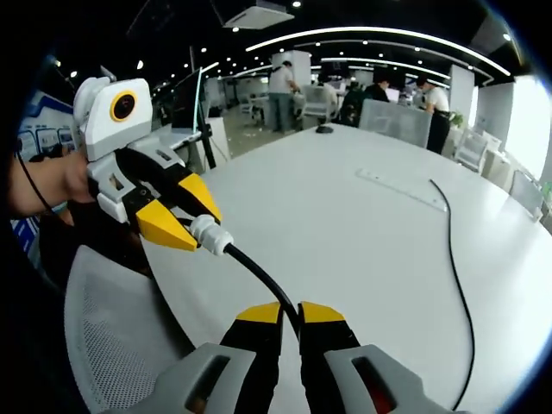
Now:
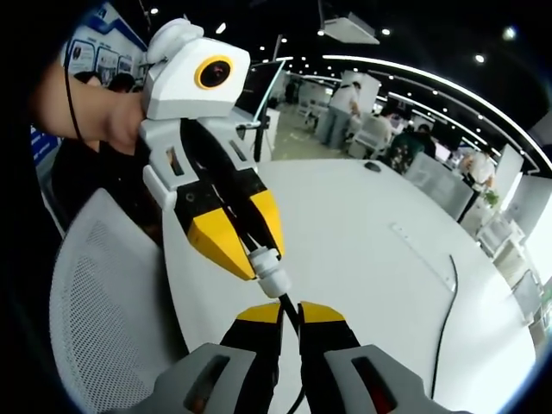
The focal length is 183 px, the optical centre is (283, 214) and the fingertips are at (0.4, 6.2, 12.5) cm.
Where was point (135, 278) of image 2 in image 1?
[139, 311]
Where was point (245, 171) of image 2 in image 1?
[171, 167]
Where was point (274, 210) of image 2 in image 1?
[202, 184]
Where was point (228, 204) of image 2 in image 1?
[163, 196]
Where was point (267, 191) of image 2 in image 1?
[193, 173]
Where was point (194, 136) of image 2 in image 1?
[128, 159]
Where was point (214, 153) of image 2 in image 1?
[145, 165]
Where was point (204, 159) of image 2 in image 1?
[140, 172]
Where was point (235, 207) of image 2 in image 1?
[169, 196]
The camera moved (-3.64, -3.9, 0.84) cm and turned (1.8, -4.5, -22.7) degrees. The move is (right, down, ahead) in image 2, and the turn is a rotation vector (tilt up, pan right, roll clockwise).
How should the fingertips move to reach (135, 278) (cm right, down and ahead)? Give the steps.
In image 1: (139, 311)
Lens distortion: too large to triangulate
Depth ≈ 21.0 cm
Right of the camera ≈ -24.1 cm
Down from the camera ≈ 10.4 cm
Offset = (right, down, depth) − fingertips = (-24.1, 10.4, 21.0) − (0.4, 6.2, 12.5) = (-24.5, 4.2, 8.5) cm
Between the fingers? no
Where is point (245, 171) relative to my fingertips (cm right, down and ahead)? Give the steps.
In image 1: (171, 167)
Lens distortion: too large to triangulate
Depth ≈ 13.3 cm
Right of the camera ≈ -2.9 cm
Down from the camera ≈ -3.3 cm
Offset = (right, down, depth) − fingertips = (-2.9, -3.3, 13.3) − (0.4, 6.2, 12.5) = (-3.3, -9.5, 0.8) cm
Between the fingers? no
